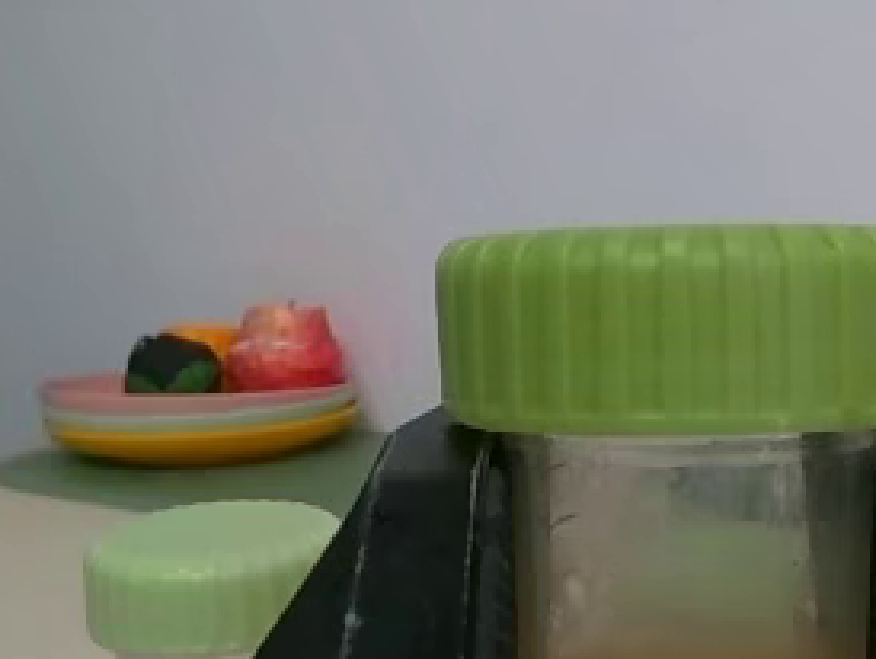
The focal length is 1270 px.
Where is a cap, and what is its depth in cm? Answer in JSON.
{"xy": [708, 327], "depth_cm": 7.4}
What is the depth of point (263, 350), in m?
0.80
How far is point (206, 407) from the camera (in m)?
0.74
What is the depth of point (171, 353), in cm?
77.4
